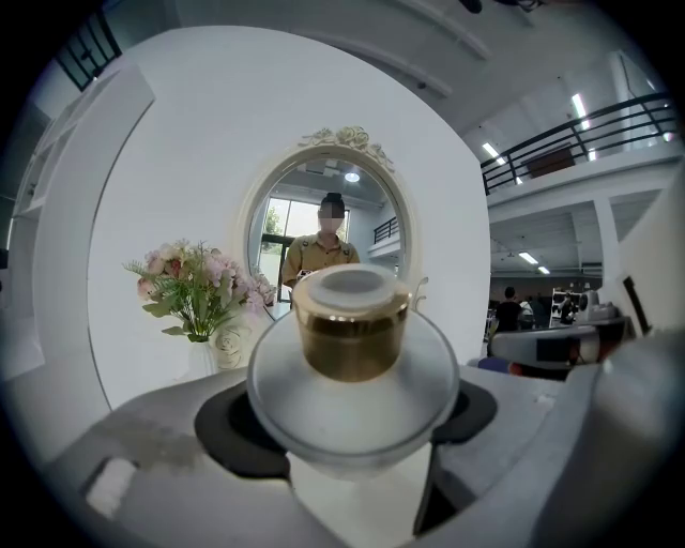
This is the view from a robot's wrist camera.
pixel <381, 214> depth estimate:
19.0 in
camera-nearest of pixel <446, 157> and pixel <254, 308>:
pixel <254, 308>
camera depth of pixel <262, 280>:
15.6 in
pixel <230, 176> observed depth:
12.9 in
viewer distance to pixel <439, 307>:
21.0 in
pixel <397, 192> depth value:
18.0 in
